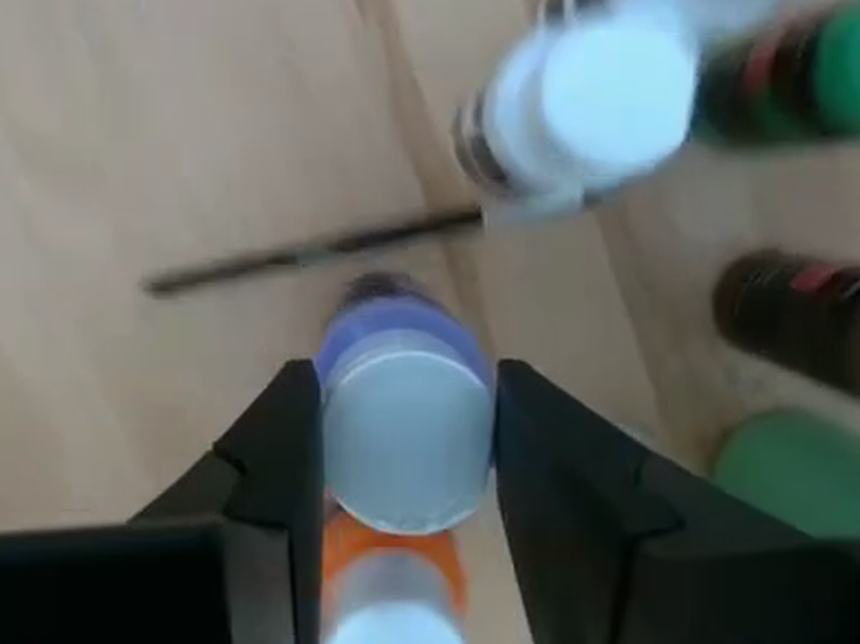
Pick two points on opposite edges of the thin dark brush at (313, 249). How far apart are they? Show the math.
True size ≈ 10.7 cm
Edge pixels: (141, 286), (482, 214)
Apparent size = √((482 - 141)² + (286 - 214)²) = 349 px
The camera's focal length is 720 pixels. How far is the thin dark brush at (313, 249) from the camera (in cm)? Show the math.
Depth = focal length × true size / apparent size = 720 × 10.7 / 349 = 22.1 cm
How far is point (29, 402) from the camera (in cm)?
22.6
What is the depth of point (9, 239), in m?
0.22
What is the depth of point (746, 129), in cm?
18.8
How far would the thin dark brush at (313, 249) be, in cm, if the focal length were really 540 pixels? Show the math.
Depth = focal length × true size / apparent size = 540 × 10.7 / 349 = 16.6 cm
